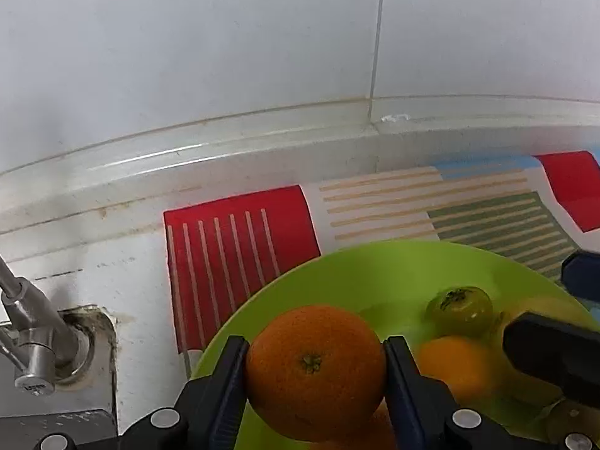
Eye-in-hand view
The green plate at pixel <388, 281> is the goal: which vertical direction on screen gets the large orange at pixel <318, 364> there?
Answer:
Up.
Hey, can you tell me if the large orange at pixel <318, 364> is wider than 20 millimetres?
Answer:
Yes.
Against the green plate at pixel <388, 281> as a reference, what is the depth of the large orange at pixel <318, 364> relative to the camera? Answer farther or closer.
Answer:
Closer.
